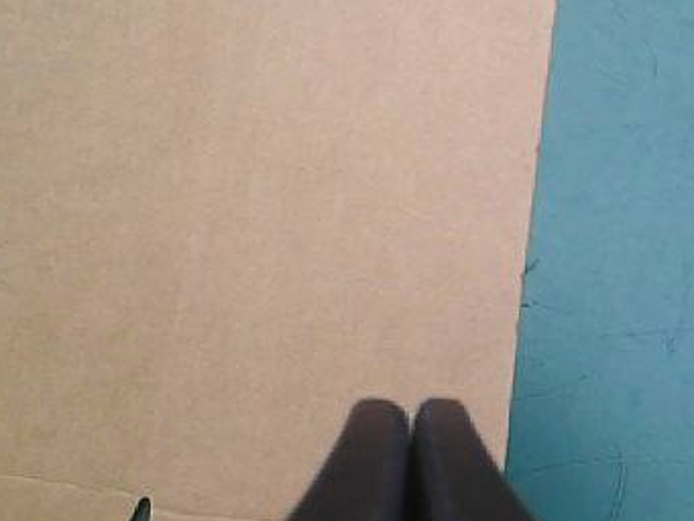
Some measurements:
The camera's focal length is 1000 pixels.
(1) At which pixel can you see any board, and how far away, in millimeters?
Solution: <155, 70>, 315 millimetres
